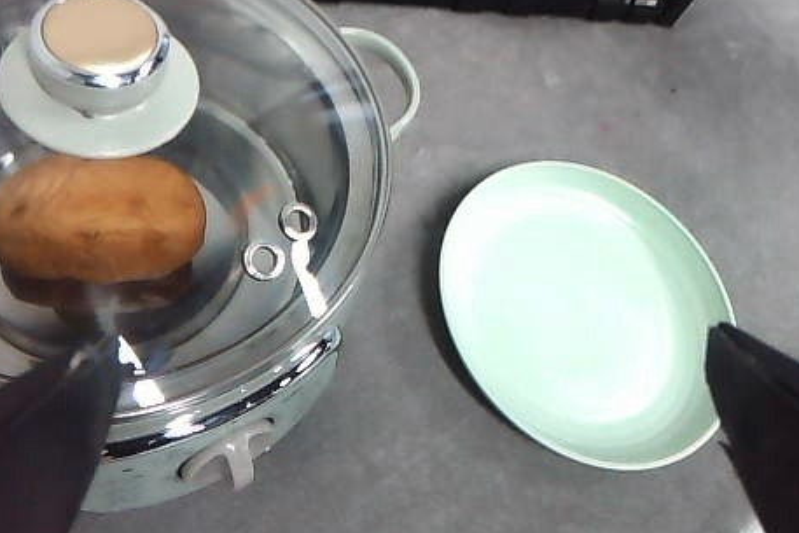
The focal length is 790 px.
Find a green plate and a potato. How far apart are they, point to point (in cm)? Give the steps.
Green plate: pixel (583, 299), depth ≈ 52.0 cm
Potato: pixel (97, 221), depth ≈ 34.7 cm
Offset across the image ≈ 25.5 cm
Depth offset = 52.0 − 34.7 = 17.3 cm
Straight-line distance = √(offset across the image² + depth offset²) = √(25.5² + 17.3²) = 30.8 cm
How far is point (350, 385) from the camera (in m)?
0.443
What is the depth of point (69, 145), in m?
0.287
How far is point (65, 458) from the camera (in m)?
0.093
